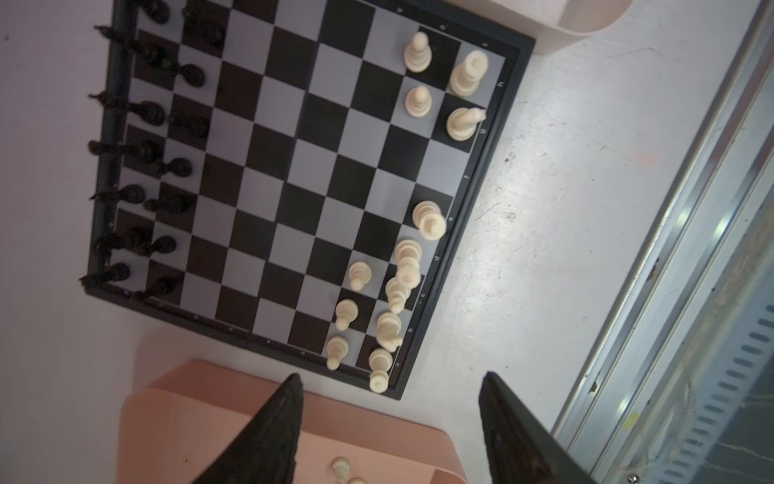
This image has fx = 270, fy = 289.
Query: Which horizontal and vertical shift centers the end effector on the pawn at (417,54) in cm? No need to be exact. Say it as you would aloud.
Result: right two centimetres, up eleven centimetres
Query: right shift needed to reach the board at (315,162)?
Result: no
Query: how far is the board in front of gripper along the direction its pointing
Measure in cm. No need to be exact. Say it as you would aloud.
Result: twelve centimetres
